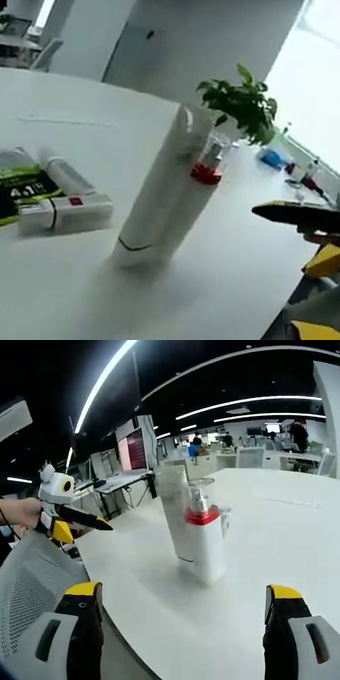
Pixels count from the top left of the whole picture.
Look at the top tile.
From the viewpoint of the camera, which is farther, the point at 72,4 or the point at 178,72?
the point at 178,72

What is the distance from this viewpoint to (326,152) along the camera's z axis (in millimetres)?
2173

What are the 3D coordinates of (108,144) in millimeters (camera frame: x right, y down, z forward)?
(-134, -57, 558)

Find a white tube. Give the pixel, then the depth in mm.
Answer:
(64,214), 267 mm

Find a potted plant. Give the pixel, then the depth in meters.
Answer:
(242, 105), 1.036 meters

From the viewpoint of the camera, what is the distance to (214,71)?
9.315ft

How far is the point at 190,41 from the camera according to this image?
118.07 inches

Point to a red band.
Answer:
(206, 170)

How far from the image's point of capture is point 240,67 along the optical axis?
1125mm

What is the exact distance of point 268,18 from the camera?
241.4 centimetres

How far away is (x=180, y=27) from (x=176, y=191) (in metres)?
3.427

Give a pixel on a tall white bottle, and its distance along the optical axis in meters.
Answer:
(165, 191), 0.231 meters

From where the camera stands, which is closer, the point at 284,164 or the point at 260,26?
the point at 284,164

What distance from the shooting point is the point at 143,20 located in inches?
134.64

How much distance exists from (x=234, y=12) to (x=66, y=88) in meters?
2.652

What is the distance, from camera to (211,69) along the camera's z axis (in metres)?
2.866

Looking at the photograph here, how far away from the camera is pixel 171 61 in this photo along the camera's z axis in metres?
3.168

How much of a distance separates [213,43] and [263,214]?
9.810 feet

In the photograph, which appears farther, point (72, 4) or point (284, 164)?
point (72, 4)

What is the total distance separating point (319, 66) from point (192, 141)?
2.681m

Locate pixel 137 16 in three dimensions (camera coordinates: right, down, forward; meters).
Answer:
(-0.415, -2.393, 3.477)
